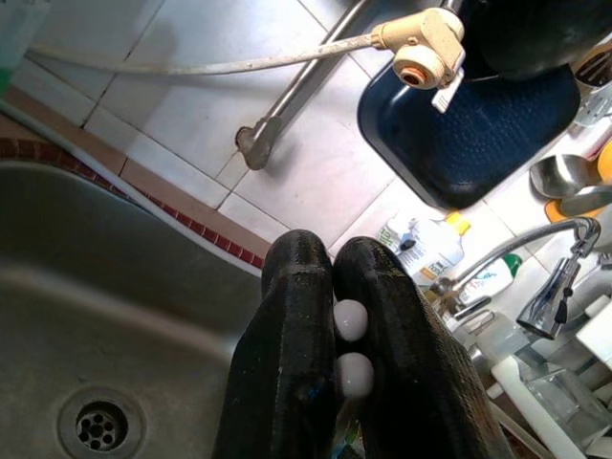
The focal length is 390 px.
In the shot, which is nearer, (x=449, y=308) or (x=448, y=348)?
(x=448, y=348)

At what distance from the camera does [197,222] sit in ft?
1.574

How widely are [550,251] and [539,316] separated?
1.086 feet

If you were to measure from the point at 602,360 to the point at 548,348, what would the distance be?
12.5 cm

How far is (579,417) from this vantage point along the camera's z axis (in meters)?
0.705

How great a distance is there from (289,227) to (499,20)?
0.369 metres

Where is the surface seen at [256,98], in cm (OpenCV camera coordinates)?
(-6.5, -16.5, 47.9)

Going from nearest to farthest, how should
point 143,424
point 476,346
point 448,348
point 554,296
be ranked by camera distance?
point 448,348 < point 143,424 < point 554,296 < point 476,346

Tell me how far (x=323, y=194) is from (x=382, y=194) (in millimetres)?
99

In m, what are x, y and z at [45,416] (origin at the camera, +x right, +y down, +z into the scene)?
(-0.242, 0.172, 0.350)

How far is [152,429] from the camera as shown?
1.351 ft

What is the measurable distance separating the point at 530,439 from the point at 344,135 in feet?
2.219

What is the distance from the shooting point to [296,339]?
58 millimetres

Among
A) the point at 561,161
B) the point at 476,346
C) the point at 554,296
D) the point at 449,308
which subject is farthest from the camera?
the point at 476,346

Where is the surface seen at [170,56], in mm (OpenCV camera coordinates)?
(-156, -196, 431)

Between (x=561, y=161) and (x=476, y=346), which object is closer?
(x=561, y=161)

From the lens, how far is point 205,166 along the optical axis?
0.508 metres

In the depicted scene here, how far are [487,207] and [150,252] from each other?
1.810 ft

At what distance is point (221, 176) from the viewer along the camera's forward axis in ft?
1.711

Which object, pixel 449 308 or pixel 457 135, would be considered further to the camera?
pixel 449 308

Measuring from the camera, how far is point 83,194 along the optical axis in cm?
39.1

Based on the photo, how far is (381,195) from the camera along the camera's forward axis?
0.609 meters

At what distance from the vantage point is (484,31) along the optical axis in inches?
14.97
